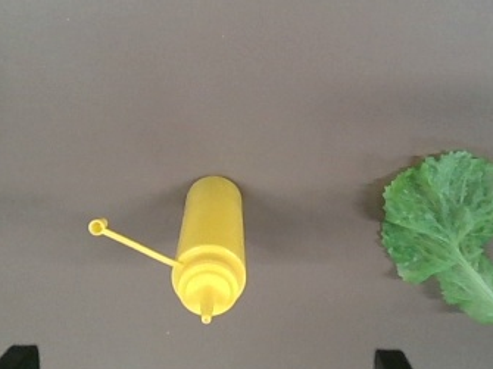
If a robot mixed up left and right and fetched what it thought was the right one of the yellow squeeze bottle @ (208, 277) and the leaf in this image, which would it bring, the yellow squeeze bottle @ (208, 277) or the leaf?
Options: the leaf | the yellow squeeze bottle
the yellow squeeze bottle
Cropping slivers off the image's upper edge, which object is lost sooner, the leaf or the yellow squeeze bottle @ (208, 277)?
Options: the leaf | the yellow squeeze bottle
the leaf
To slide the leaf away from the centre of the photo, which side of it should you push on, right or left?
Options: right | left
left
If you cropped rows off the bottom of the photo one at a time, which of the yellow squeeze bottle @ (208, 277) or the leaf would disappear first?
Options: the yellow squeeze bottle | the leaf
the yellow squeeze bottle
